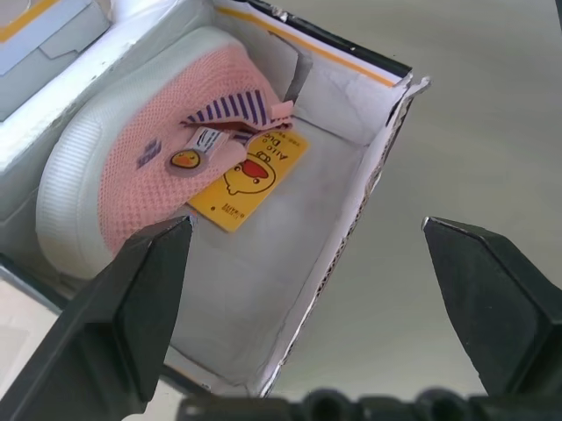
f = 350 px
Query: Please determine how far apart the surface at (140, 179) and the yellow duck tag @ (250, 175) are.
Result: ~6.5cm
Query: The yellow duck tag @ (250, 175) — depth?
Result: ~21.2cm
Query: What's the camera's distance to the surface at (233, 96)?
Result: ~20.6cm
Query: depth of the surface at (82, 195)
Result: ~14.5cm
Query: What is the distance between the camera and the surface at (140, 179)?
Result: ~17.3cm
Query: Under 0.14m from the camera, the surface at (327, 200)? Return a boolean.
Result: false
